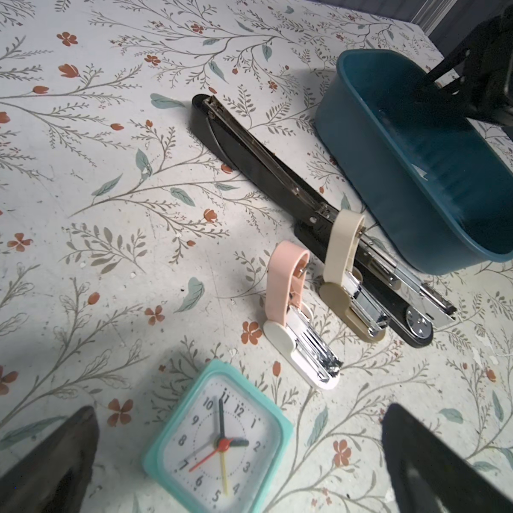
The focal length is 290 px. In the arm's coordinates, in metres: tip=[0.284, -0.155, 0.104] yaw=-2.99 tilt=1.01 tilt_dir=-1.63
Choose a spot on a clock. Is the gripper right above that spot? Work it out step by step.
Clock: at (219, 443)
Spot straight below the gripper: (194, 425)
Gap right in the image ≈ 0.012 m
Gap up in the image ≈ -0.008 m
Image right, in the arm's axes = (cos(yaw), sin(yaw)) = (cos(-2.99), sin(-2.99)) = (-0.989, -0.151)
Image up, in the arm's axes = (-sin(yaw), cos(yaw)) = (0.151, -0.989)
Move = gap right · image right + gap up · image up = 0.012 · (-0.989, -0.151) + (-0.008) · (0.151, -0.989) = (-0.013, 0.006) m
Target = tip + move = (0.284, -0.155) + (-0.013, 0.006) = (0.271, -0.149) m
Distance to move = √((-0.013)² + 0.006²) = 0.014 m
Lined up (within 0.02 m)? 0.014 < 0.02, so yes
